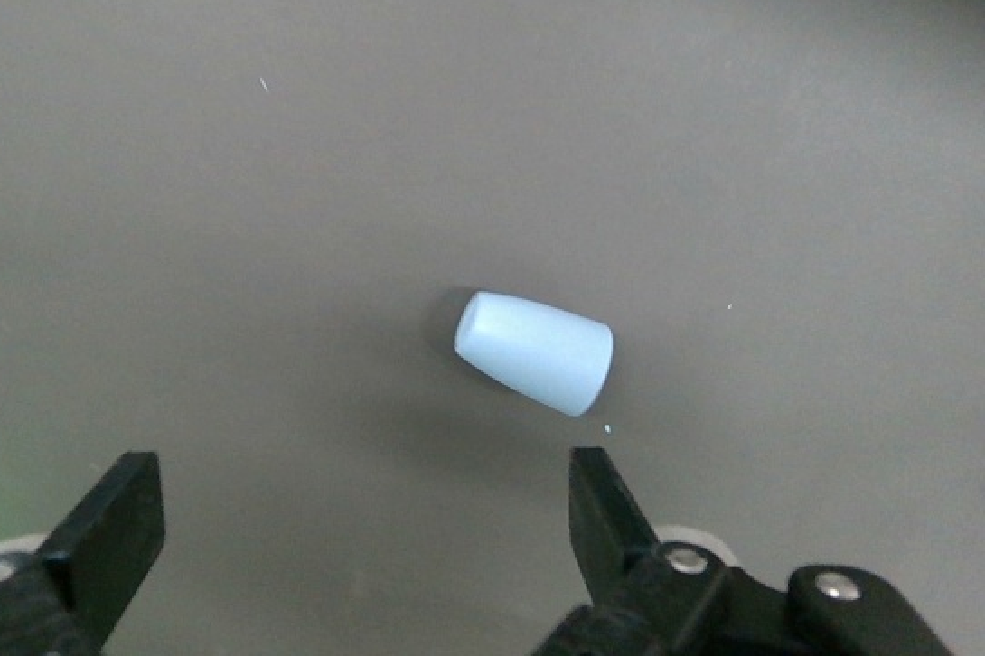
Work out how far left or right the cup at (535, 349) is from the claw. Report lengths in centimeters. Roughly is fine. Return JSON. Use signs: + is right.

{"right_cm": 10}

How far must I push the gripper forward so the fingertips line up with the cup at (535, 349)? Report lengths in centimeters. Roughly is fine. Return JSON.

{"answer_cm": 35}

